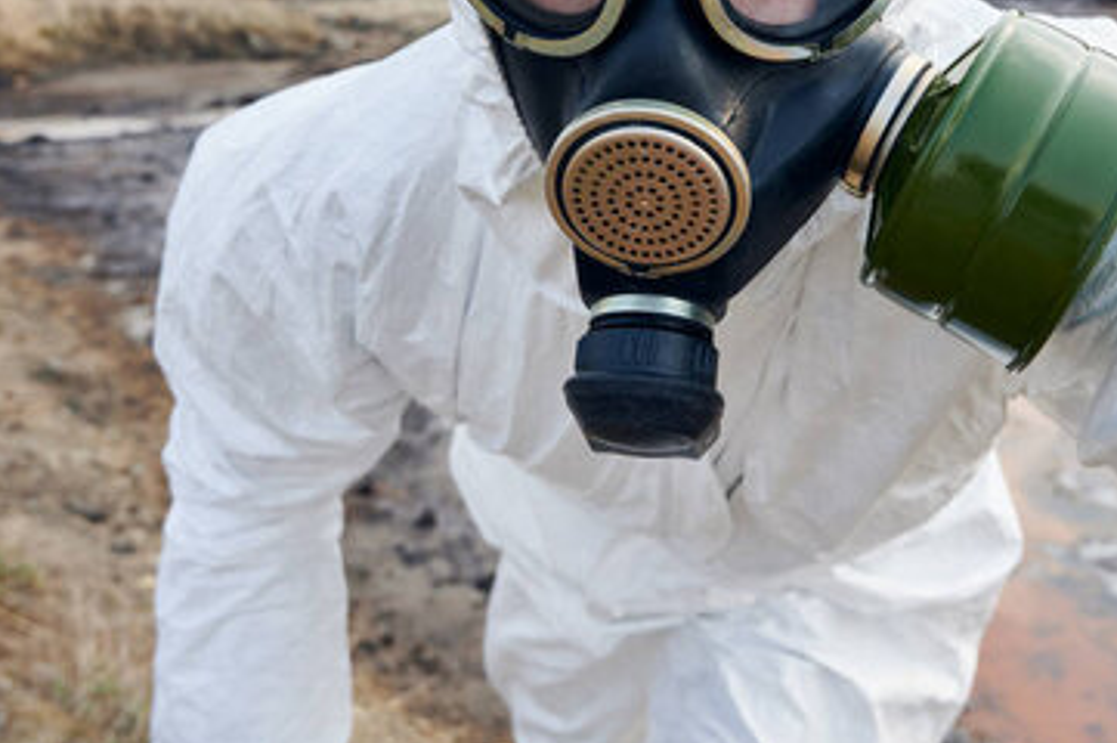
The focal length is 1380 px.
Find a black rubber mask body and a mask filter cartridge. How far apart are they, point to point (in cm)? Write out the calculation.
Black rubber mask body: pixel (713, 88), depth ≈ 44.5 cm
Mask filter cartridge: pixel (1010, 181), depth ≈ 41.2 cm
Offset across the image ≈ 9.3 cm
Depth offset = 44.5 - 41.2 = 3.3 cm
Total distance = √(offset across the image² + depth offset²) = √(9.3² + 3.3²) = 9.9 cm
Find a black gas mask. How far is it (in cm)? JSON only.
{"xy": [679, 78], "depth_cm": 43.9}
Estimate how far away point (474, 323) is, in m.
0.566
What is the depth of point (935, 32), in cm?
52.0
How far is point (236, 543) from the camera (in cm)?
57.9
